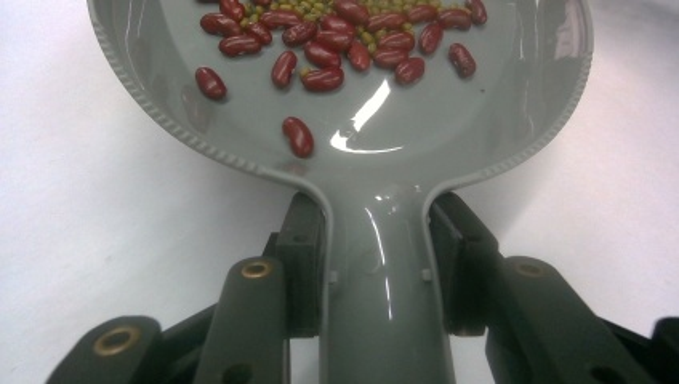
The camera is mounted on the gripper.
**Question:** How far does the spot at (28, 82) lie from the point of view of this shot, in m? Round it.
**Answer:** 0.17 meters

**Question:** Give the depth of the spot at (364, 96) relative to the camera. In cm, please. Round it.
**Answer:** 13 centimeters

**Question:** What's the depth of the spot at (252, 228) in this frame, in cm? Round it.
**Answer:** 15 centimeters

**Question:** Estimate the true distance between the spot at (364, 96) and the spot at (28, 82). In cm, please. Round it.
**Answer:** 17 centimeters

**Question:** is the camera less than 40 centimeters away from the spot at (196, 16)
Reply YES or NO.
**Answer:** YES

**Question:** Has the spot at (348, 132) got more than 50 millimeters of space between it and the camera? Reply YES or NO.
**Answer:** YES

